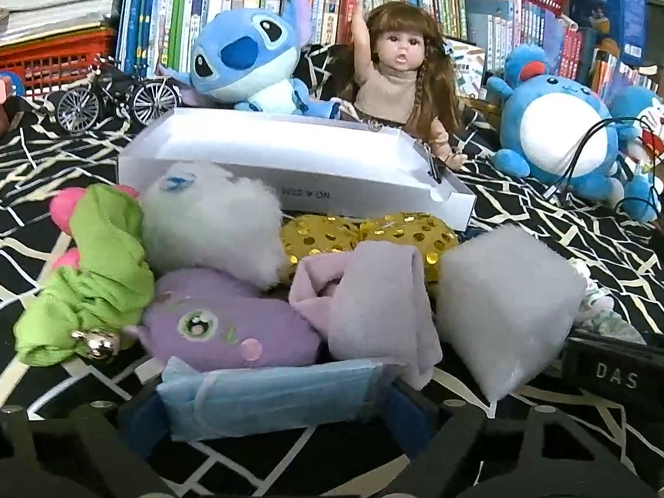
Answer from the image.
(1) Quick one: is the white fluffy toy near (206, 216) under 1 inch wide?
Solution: No.
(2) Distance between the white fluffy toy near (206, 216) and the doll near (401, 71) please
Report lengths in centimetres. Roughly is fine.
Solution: ~46 centimetres.
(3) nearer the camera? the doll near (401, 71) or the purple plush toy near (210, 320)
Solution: The purple plush toy.
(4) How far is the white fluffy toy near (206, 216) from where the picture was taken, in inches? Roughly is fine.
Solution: ~7 inches.
